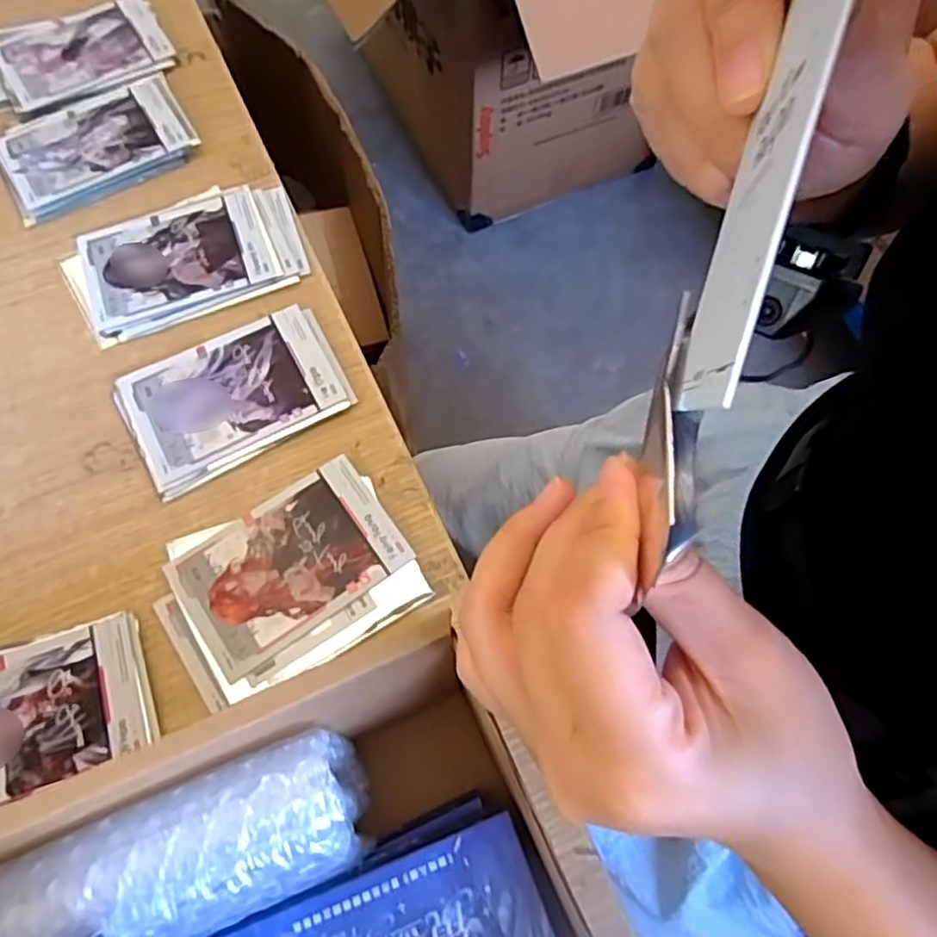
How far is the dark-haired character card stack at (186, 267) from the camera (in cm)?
38.4
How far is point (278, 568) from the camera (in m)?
0.317
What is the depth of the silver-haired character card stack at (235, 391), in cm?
35.4
